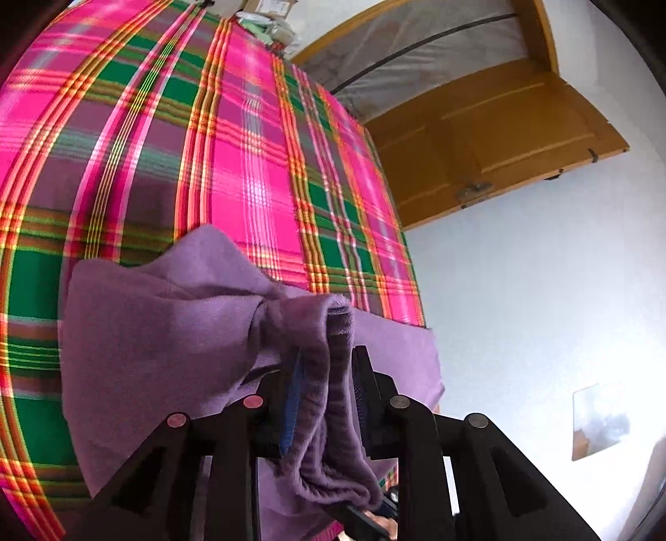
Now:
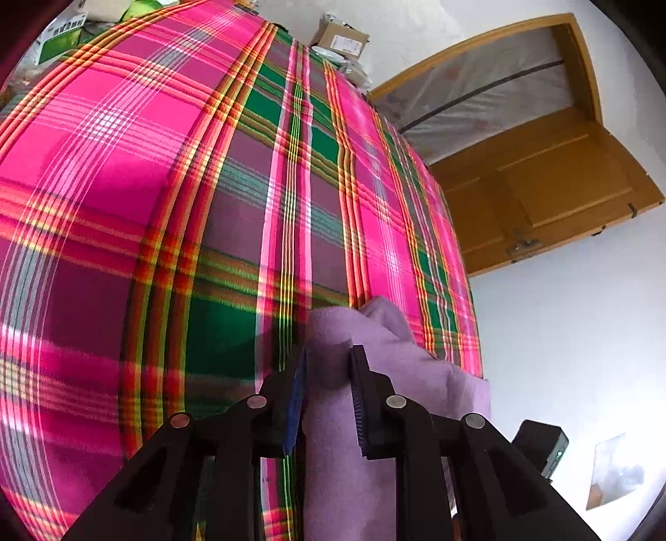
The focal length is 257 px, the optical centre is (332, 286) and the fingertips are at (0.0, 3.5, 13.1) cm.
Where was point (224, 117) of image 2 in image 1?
[73, 93]
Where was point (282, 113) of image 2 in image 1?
[137, 73]
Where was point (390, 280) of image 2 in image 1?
[248, 212]
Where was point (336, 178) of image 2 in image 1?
[187, 118]
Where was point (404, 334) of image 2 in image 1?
[234, 269]
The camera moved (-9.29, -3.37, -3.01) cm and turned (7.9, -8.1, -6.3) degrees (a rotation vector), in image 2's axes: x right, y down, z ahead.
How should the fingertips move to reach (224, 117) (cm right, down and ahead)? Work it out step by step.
In image 1: (73, 93)
Lens distortion: too large to triangulate
Depth by eye ≈ 14.7 cm
Right of the camera ≈ -8.0 cm
Down from the camera ≈ -12.5 cm
Offset = (right, down, depth) − fingertips = (-8.0, -12.5, 14.7) − (0.0, 3.5, 13.1) = (-8.0, -16.0, 1.6) cm
Between the fingers? no
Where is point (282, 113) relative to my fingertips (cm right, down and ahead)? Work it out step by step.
In image 1: (137, 73)
Lens distortion: too large to triangulate
Depth by eye ≈ 19.9 cm
Right of the camera ≈ -4.7 cm
Down from the camera ≈ -16.3 cm
Offset = (right, down, depth) − fingertips = (-4.7, -16.3, 19.9) − (0.0, 3.5, 13.1) = (-4.7, -19.8, 6.8) cm
Between the fingers? no
